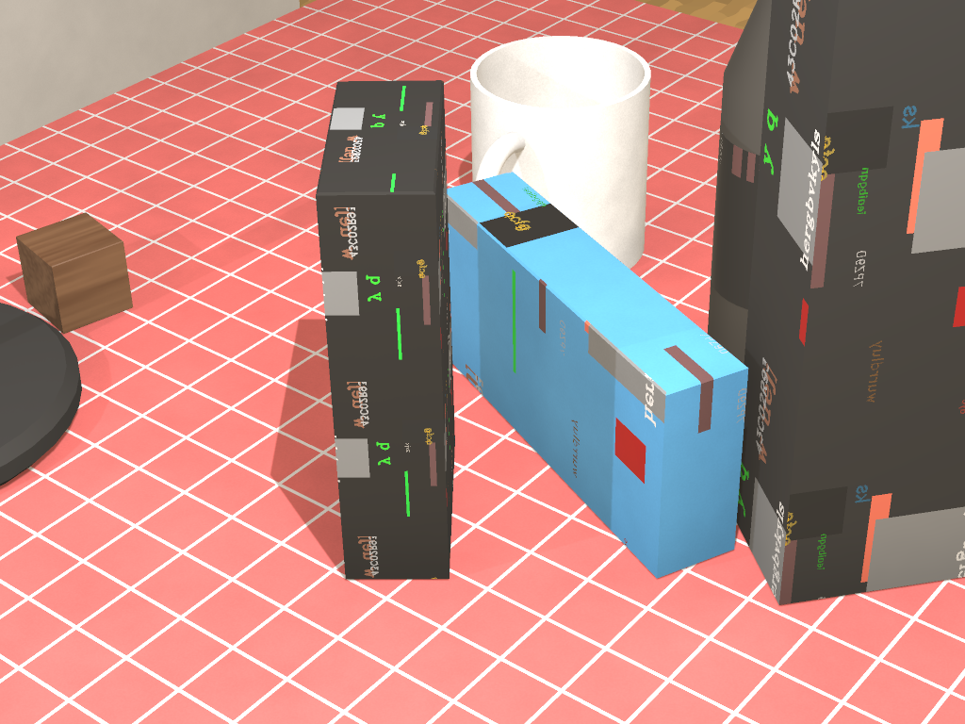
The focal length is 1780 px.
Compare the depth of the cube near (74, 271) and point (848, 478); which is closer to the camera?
point (848, 478)
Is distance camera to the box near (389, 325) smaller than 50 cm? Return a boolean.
false
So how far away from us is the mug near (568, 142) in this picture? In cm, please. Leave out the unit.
83.0
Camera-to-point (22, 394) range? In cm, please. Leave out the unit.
77.2
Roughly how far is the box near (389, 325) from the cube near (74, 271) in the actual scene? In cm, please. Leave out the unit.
26.2
